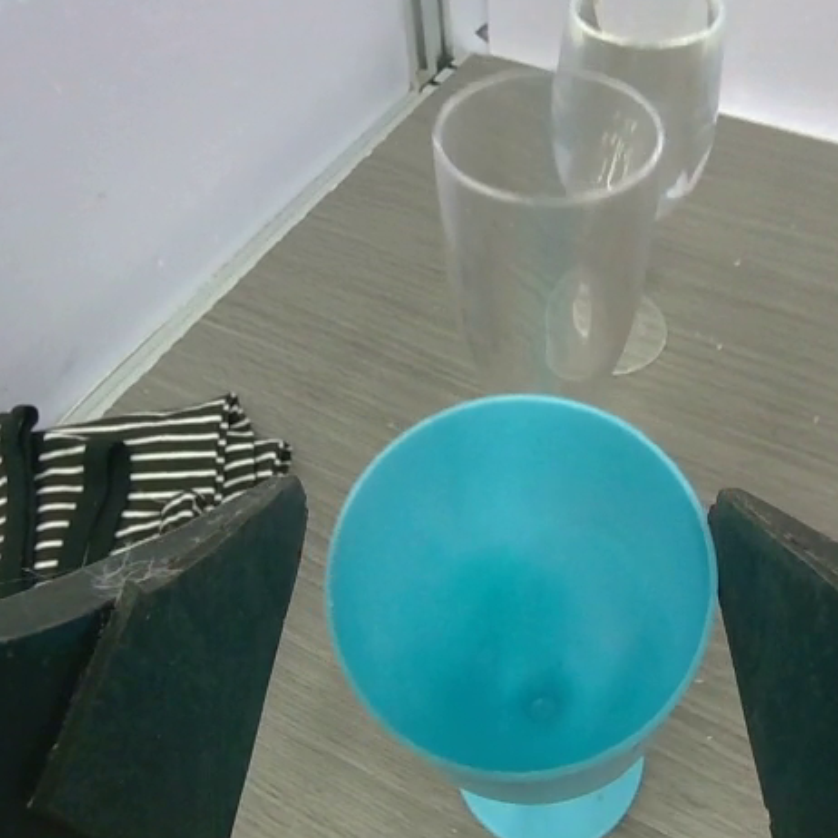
The striped cloth at pixel [33, 505] has a depth from the camera of 32.3 centimeters.
For alignment with the striped cloth at pixel [33, 505], the direction of travel is left.
